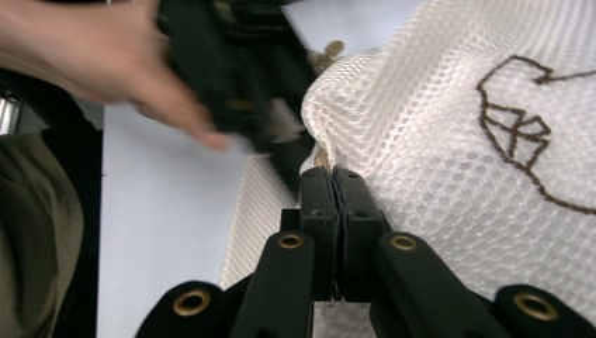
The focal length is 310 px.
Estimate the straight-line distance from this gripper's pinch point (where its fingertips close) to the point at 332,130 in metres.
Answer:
0.038

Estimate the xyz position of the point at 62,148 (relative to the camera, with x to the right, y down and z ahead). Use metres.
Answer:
(-0.299, -0.026, 0.385)

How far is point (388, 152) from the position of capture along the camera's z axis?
0.142 meters

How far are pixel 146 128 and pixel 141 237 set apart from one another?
0.330ft

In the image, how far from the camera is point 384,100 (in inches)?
5.87

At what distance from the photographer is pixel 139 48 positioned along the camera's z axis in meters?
0.162

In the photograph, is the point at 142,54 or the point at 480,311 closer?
the point at 480,311

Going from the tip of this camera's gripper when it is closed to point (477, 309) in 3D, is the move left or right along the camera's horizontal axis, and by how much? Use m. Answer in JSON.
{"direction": "right", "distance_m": 0.021}

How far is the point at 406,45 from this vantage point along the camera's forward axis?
0.513ft

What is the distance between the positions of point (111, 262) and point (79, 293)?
4.99 inches

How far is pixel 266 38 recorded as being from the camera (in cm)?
16.4

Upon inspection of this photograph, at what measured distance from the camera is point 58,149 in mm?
383

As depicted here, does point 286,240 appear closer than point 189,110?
Yes

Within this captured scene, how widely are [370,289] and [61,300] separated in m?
0.346

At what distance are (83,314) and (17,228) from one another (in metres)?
0.116

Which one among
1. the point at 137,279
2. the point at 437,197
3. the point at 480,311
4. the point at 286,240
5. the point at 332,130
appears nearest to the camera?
the point at 480,311

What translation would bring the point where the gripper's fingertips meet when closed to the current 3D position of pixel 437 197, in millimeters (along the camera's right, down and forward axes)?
(46, 5, 7)

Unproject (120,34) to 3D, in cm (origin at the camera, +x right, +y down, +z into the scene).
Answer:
(-9.5, -7.2, 16.2)

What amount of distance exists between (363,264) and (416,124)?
0.096 metres

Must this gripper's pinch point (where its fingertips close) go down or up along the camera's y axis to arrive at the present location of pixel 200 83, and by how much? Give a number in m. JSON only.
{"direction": "up", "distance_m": 0.047}

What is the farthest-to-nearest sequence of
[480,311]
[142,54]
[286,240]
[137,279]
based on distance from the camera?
[137,279] → [142,54] → [286,240] → [480,311]

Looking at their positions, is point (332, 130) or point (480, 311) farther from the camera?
point (332, 130)

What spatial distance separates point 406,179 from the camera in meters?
0.126

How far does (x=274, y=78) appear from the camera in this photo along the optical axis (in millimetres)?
169

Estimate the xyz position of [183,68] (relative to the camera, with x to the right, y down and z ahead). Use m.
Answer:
(-0.056, -0.049, 0.149)

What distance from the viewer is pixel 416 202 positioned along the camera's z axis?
0.121m

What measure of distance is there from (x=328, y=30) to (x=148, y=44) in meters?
0.202
